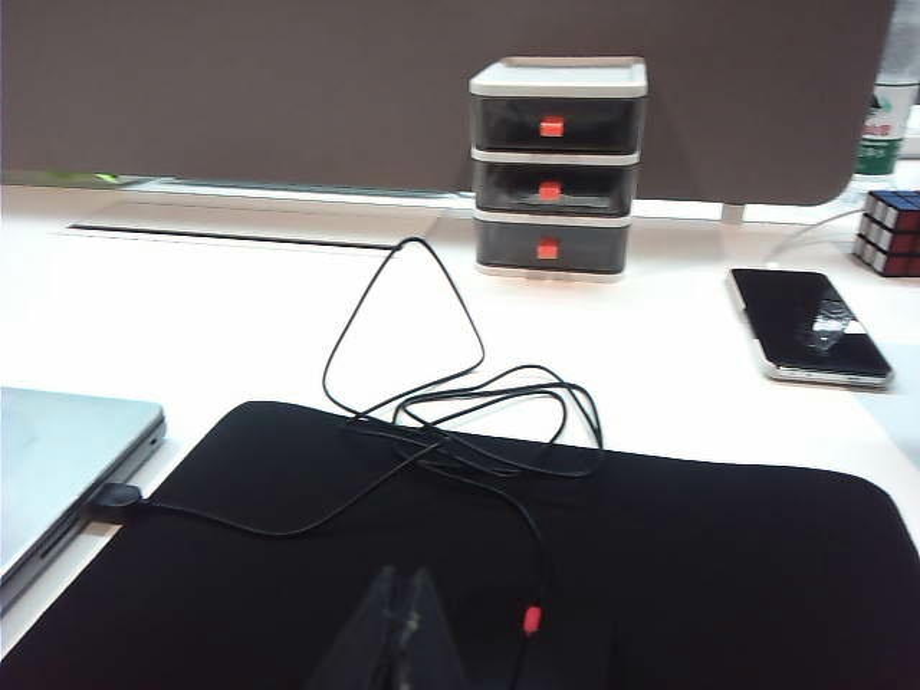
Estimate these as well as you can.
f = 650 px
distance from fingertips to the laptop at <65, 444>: 312 mm
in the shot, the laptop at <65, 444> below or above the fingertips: above
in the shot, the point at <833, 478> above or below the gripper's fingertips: above
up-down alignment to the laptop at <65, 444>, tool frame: down 139 mm
